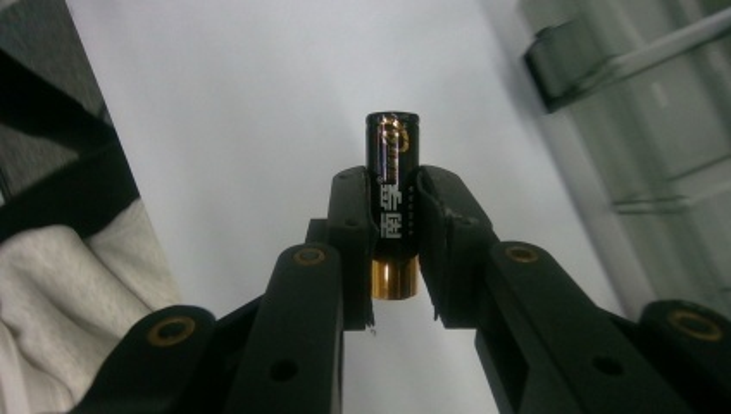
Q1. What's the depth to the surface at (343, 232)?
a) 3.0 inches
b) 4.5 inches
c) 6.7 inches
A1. a

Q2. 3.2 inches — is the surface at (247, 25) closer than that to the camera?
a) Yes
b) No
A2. b

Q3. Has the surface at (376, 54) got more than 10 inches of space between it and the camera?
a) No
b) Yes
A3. a

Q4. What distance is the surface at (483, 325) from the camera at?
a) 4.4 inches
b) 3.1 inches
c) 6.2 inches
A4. b

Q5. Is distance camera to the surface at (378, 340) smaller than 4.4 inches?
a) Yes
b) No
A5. b

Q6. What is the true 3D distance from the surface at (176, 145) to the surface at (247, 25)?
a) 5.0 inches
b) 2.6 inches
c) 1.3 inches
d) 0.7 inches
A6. b

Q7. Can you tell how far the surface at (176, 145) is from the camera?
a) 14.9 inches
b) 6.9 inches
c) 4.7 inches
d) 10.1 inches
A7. b

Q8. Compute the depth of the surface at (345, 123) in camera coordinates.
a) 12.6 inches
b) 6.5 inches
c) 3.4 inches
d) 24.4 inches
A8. b

